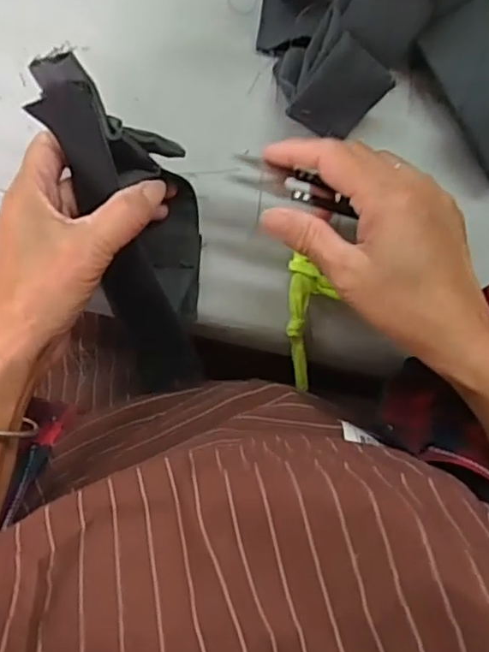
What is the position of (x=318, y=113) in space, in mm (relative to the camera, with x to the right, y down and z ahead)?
(43, -123, 353)

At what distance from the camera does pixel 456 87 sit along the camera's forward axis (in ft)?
1.174

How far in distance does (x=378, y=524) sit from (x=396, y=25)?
27.3 centimetres

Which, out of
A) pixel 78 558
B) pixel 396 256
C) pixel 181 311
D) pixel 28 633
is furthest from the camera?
pixel 181 311

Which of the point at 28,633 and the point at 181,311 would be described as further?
the point at 181,311

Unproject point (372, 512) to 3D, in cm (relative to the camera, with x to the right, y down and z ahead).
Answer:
(4.2, 6.1, 19.7)

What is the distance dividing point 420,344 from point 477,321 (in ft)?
0.094

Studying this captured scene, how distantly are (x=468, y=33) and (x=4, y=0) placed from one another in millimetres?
276

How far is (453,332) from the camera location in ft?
0.935

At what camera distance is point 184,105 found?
0.371 meters

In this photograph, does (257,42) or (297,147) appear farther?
(257,42)

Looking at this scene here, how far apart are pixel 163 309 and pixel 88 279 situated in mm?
62

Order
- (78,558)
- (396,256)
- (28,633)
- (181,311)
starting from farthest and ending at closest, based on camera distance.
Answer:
(181,311), (396,256), (78,558), (28,633)

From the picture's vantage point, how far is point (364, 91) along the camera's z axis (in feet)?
1.161

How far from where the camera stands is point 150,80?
1.214 feet

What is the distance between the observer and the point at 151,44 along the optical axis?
372 mm

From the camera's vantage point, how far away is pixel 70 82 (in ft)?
0.943

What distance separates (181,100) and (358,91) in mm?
106

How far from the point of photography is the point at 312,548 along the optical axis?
0.196 meters

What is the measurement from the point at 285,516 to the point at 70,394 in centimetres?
26.1

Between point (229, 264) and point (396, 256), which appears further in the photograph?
point (229, 264)

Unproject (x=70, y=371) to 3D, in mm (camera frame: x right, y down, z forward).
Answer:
(-124, 33, 432)

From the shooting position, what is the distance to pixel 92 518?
0.214 m
